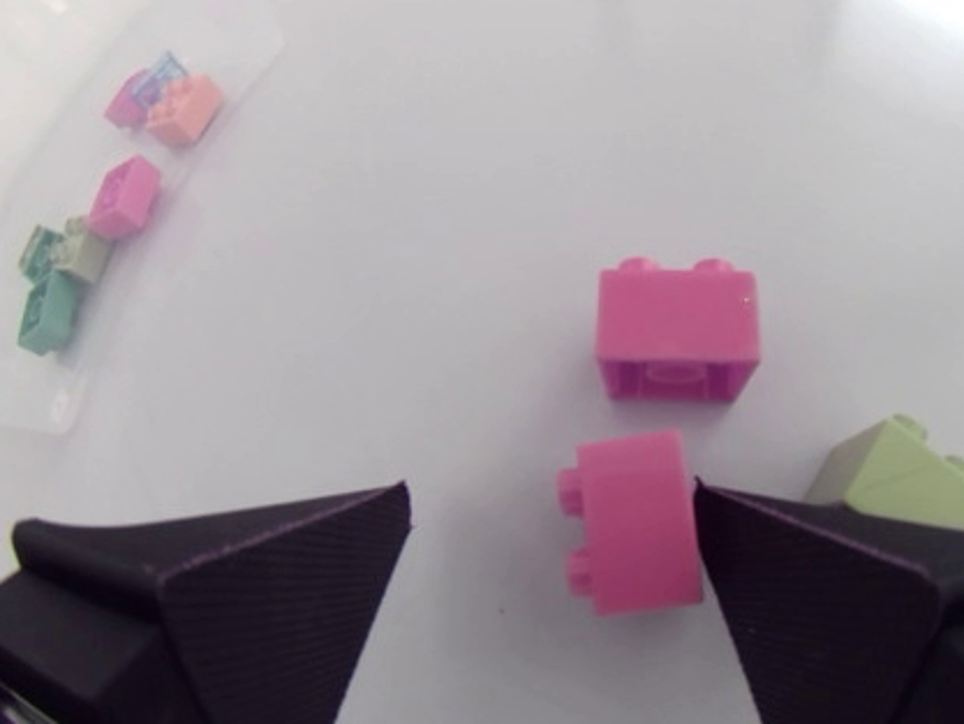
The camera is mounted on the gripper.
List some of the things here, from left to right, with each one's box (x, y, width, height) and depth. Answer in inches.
- pink toy brick: [88, 155, 72, 86], 6.6 in
- pink toy brick: [146, 74, 76, 72], 7.4 in
- pink toy brick: [557, 430, 146, 185], 3.5 in
- pink toy brick: [594, 259, 167, 143], 3.8 in

